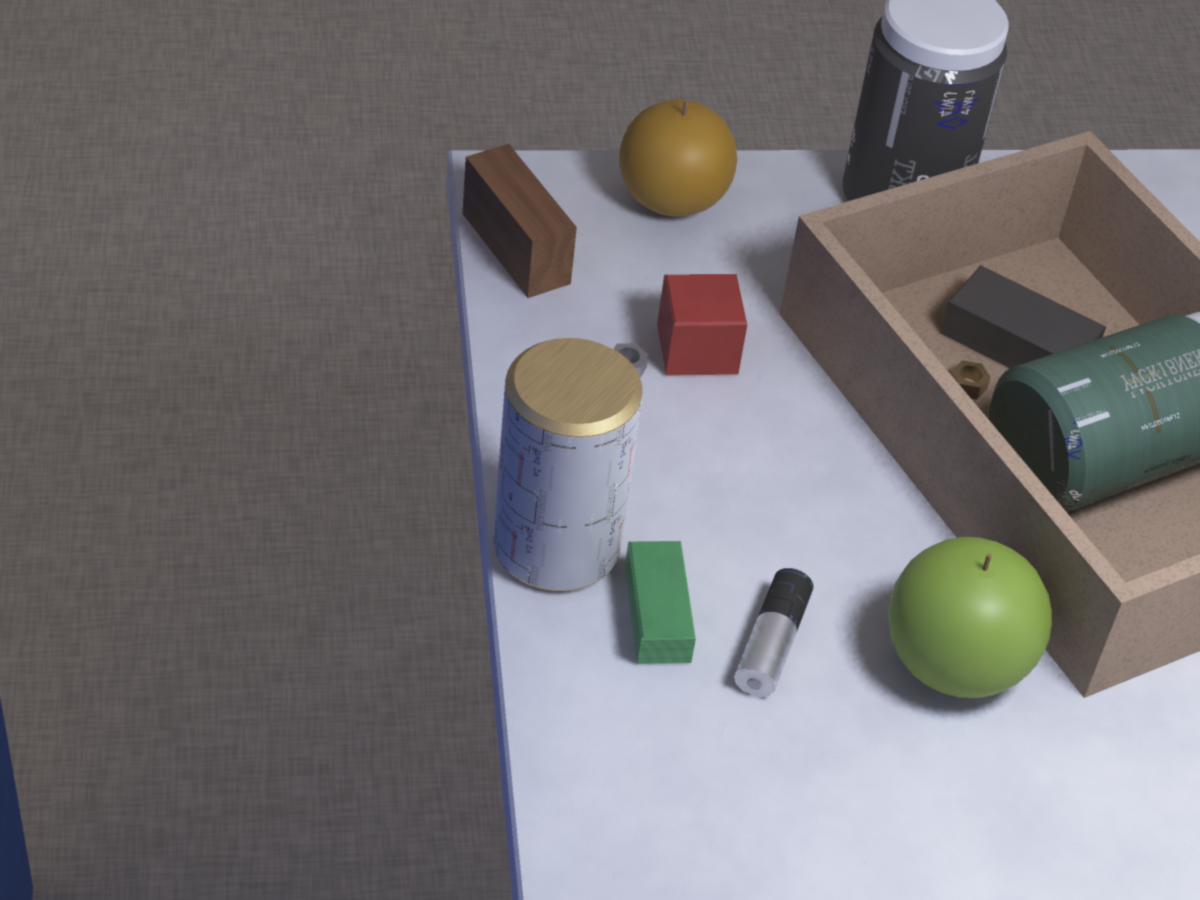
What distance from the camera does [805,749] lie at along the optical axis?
43.67 inches

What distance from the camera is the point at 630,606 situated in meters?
1.157

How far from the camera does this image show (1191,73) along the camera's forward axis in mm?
2889

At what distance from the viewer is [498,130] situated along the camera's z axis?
2695 mm

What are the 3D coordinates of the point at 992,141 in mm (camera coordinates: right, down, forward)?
(472, -371, 2760)

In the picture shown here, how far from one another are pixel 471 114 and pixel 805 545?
1597 mm

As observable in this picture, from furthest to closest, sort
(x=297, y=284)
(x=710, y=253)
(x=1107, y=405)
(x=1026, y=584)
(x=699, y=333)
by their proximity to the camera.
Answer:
(x=297, y=284)
(x=710, y=253)
(x=699, y=333)
(x=1107, y=405)
(x=1026, y=584)

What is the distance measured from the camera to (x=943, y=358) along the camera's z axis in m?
1.301

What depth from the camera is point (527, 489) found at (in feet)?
3.647

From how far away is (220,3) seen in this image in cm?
281.6

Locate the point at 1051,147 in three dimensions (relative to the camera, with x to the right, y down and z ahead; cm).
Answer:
(26.1, -17.5, 132.5)

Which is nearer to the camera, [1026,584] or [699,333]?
[1026,584]

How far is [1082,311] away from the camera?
133.9 centimetres

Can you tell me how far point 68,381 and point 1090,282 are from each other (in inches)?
51.36

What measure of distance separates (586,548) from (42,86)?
173.5 cm

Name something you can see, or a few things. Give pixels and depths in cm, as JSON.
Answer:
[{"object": "jar", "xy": [925, 92], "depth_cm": 129.4}, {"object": "block", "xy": [659, 602], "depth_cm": 113.6}]

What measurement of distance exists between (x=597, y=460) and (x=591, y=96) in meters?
1.716
